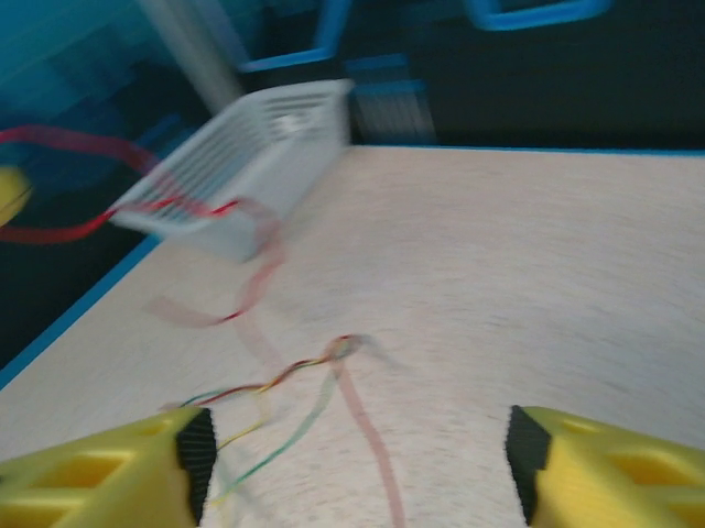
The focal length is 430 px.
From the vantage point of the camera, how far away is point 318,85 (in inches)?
27.40

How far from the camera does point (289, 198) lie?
630mm

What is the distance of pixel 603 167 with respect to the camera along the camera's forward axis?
1.556 feet

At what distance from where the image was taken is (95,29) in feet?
2.244

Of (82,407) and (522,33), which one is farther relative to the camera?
(82,407)

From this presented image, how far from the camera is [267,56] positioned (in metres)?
0.731

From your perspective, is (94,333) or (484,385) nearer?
(484,385)

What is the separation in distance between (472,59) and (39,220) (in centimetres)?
68.7

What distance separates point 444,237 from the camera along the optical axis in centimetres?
49.2

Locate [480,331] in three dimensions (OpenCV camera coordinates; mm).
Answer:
(114, 57, 389)

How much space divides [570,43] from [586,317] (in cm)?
29.7

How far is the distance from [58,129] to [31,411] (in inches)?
16.81

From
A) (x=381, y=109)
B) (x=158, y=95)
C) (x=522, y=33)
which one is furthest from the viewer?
(x=158, y=95)

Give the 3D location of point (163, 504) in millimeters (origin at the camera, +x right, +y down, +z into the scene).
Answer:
(-32, 40, 72)

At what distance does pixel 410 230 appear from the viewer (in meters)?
0.523

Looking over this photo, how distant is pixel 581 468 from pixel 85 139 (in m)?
0.834

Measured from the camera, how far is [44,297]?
70.4 centimetres
